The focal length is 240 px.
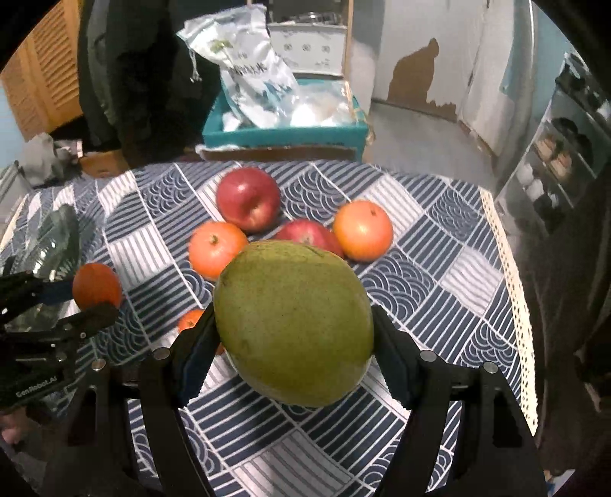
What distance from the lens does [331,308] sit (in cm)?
8.2

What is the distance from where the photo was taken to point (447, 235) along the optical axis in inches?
10.52

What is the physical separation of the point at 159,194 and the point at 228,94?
1.022 ft

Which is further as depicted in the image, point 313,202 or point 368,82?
point 368,82

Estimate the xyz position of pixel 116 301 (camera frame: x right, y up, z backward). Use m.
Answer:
(-0.138, -0.042, -0.140)

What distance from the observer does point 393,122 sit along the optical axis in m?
1.16

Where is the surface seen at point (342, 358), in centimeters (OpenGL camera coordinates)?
(1.7, -4.1, -7.9)

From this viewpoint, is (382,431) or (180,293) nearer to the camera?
(382,431)

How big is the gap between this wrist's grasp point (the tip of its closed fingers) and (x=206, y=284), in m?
0.15

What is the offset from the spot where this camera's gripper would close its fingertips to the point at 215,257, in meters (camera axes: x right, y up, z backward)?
(-0.076, 0.028, -0.082)

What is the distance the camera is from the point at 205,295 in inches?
9.38

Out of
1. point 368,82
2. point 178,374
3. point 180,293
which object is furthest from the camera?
point 368,82

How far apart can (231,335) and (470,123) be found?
6.151 ft

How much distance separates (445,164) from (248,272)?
124.4cm

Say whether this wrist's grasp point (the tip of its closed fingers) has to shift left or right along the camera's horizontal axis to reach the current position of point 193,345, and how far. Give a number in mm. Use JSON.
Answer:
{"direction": "left", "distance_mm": 39}

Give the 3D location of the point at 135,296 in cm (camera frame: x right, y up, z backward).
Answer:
(-18.5, -5.6, -22.4)

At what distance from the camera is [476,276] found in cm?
22.7

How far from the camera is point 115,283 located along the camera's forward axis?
14.3 cm

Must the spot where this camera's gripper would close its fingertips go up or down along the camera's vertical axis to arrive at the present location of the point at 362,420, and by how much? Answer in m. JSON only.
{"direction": "down", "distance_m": 0.119}

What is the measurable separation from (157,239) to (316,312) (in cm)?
26.3

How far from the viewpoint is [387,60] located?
3.406 feet

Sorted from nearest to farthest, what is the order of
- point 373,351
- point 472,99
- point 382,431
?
point 373,351, point 382,431, point 472,99

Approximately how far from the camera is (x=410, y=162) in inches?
37.75

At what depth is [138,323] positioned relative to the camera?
210 mm

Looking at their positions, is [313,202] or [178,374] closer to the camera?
[178,374]

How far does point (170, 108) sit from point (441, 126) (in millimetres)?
1541

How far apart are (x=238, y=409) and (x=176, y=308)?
12.4cm
